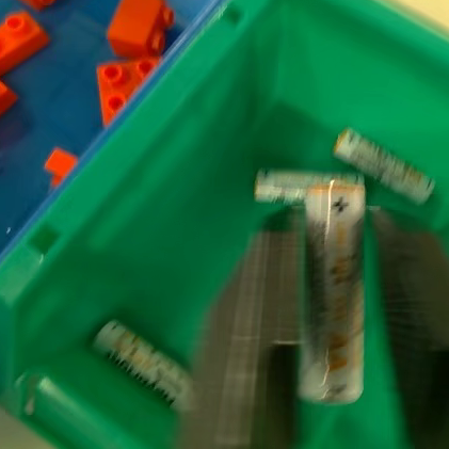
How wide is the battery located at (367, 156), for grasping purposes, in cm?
1.4 cm
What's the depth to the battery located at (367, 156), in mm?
196 mm
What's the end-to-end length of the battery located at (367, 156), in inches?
2.0 in
